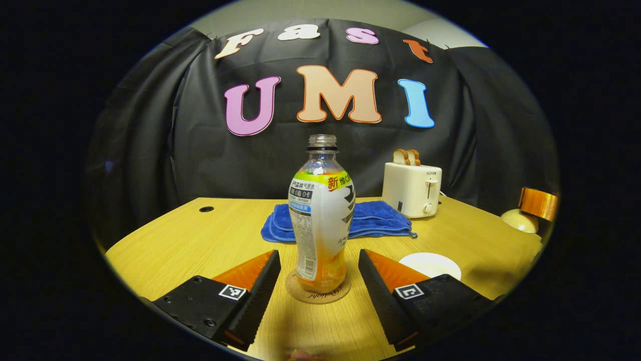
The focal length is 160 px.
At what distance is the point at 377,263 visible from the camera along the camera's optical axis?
0.110m

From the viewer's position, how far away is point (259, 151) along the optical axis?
602 mm

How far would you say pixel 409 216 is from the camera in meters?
0.377

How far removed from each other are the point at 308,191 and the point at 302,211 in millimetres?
19

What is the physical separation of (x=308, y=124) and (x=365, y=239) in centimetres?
51.4

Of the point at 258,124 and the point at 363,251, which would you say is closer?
the point at 363,251

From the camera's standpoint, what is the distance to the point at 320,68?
525mm

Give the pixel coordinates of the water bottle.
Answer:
(320, 221)

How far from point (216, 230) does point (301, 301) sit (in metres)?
0.282

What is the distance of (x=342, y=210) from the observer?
0.400 feet

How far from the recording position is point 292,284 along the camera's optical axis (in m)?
0.171

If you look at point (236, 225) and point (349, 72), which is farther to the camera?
point (349, 72)

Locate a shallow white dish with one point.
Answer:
[429,264]

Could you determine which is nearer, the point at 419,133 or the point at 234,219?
the point at 234,219

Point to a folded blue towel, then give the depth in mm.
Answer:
(373,223), 326 mm

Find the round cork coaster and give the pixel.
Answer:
(317,292)

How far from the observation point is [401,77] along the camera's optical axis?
56.3cm

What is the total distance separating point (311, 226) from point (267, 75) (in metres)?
0.739

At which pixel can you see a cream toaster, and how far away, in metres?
[411, 190], 0.373 metres

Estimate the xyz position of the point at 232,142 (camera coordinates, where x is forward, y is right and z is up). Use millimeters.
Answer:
(578, -367, 194)

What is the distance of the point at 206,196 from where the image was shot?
599 mm

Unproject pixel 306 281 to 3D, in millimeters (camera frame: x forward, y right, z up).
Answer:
(146, -15, -121)
